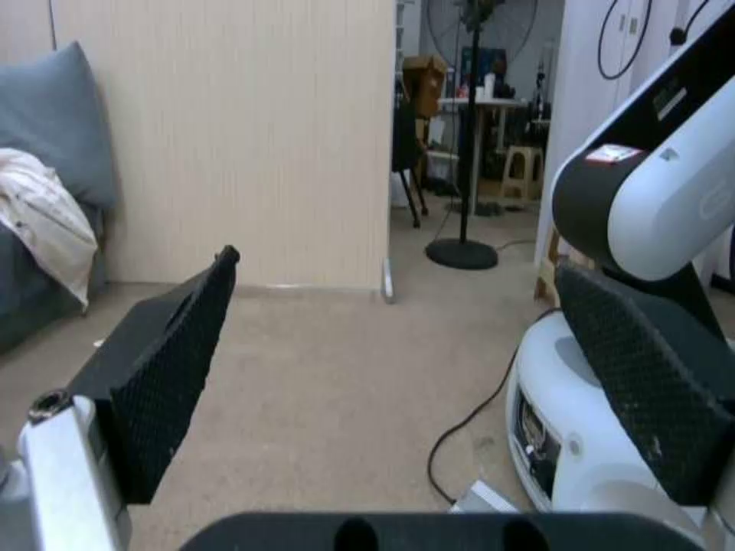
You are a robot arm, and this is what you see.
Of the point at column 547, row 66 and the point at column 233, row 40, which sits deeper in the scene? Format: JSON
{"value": "point at column 547, row 66"}
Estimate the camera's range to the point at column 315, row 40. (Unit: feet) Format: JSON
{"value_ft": 4.6}
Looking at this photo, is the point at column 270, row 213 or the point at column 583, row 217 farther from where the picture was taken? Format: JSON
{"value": "point at column 270, row 213"}
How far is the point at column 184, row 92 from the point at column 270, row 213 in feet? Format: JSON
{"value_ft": 1.5}
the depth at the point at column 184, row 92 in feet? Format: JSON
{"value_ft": 4.7}
